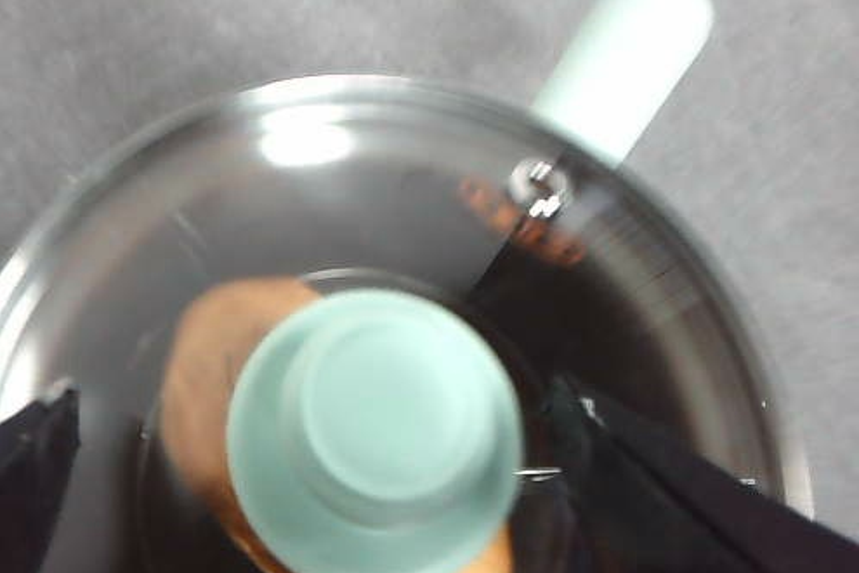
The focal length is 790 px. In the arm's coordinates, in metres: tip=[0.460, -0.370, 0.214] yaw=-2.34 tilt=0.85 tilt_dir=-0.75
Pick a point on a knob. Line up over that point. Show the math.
Knob: at (373, 436)
Where the gripper would land: (323, 407)
Error right in the image ~ 0.007 m
Error up in the image ~ -0.007 m
Image right, in the arm's axes = (cos(yaw), sin(yaw)) = (cos(-2.34), sin(-2.34)) = (-0.696, -0.718)
Image up, in the arm's axes = (-sin(yaw), cos(yaw)) = (0.718, -0.696)
Move = error right * image right + error up * image up = 0.007 * (-0.696, -0.718) + (-0.007) * (0.718, -0.696) = (-0.010, 0.000) m
Goal = tip + move = (0.460, -0.370) + (-0.010, 0.000) = (0.450, -0.370) m
Length of the move = sqrt((-0.010)**2 + 0.000**2) = 0.010 m
Lined up already (within 0.02 m)? 0.010 < 0.02, so yes
